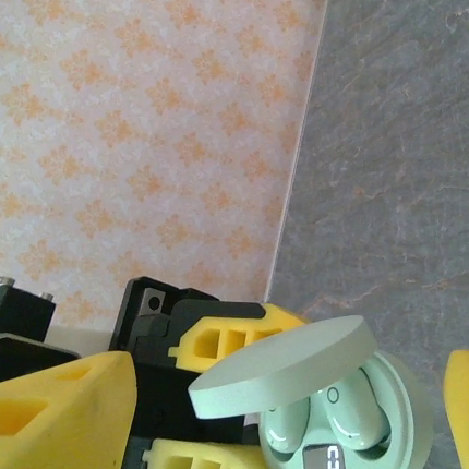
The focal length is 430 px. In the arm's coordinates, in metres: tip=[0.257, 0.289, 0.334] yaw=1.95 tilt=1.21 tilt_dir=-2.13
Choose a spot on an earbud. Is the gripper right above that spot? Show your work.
Earbud: at (360, 425)
Spot straight below the gripper: (324, 371)
Gap right in the image ≈ -0.008 m (measured in the arm's xy plane; from this camera angle, the point appears right of the landing spot)
Gap up in the image ≈ -0.012 m
Image right, in the arm's axes = (cos(yaw), sin(yaw)) = (cos(1.95), sin(1.95)) = (-0.370, 0.929)
Image up, in the arm's axes = (-sin(yaw), cos(yaw)) = (-0.929, -0.370)
Move = gap right × image right + gap up × image up = -0.008 × (-0.370, 0.929) + (-0.012) × (-0.929, -0.370) = (0.014, -0.003) m
Target = tip + move = (0.257, 0.289) + (0.014, -0.003) = (0.271, 0.286) m
Length of the move = √(0.014² + (-0.003)²) = 0.014 m
Lined up (within 0.02 m)? 0.014 < 0.02, so yes
